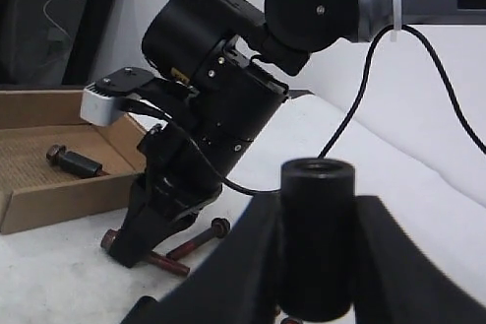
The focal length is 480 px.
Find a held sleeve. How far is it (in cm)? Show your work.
Pixel: (317, 237)
Opposite edges: (318, 159), (318, 322)
Size in the image = 322 - 159 = 163 px
Real size ≈ 3.4 cm
Depth = focal length · real size / size in the image = 480 · 3.4 / 163 = 10.0 cm
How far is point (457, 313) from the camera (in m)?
0.07
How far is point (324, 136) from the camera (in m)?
0.82
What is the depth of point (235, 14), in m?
0.34
